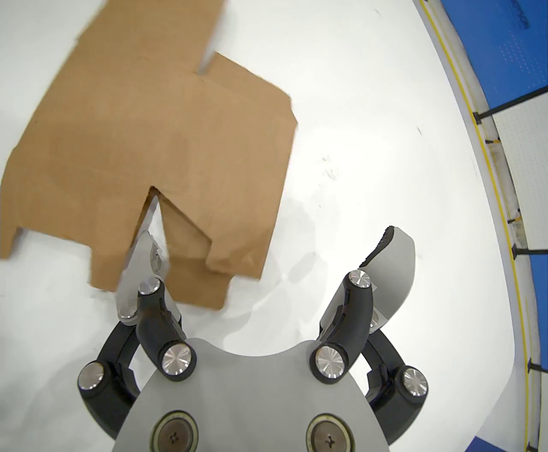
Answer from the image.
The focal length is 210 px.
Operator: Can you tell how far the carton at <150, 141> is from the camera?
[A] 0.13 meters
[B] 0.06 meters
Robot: [A] 0.13 meters
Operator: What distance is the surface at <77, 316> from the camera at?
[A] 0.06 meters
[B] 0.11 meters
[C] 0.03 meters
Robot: [B] 0.11 meters
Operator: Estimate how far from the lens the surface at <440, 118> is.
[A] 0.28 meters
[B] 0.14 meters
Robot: [A] 0.28 meters
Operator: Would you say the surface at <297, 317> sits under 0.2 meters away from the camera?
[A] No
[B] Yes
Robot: [B] Yes
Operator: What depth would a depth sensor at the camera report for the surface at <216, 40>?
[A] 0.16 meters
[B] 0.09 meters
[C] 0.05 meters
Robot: [A] 0.16 meters
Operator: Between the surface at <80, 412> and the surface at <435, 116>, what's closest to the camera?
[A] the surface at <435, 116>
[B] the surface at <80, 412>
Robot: [B] the surface at <80, 412>
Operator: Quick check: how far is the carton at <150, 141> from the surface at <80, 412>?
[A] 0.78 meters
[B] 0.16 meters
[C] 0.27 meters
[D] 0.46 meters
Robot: [B] 0.16 meters
